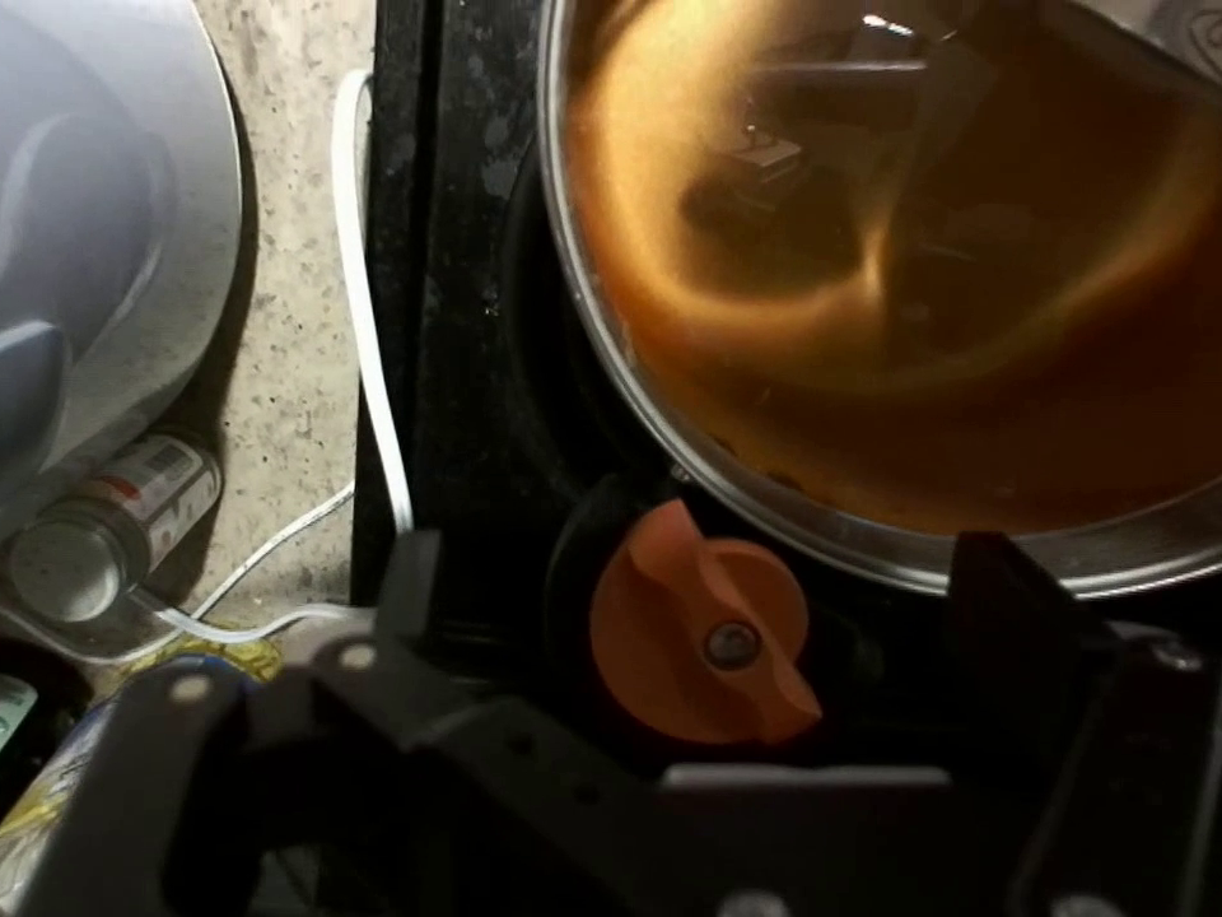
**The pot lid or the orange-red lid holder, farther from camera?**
pot lid

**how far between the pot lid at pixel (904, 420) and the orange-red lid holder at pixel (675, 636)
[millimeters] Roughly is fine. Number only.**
166

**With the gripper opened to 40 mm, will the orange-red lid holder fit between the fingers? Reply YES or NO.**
NO

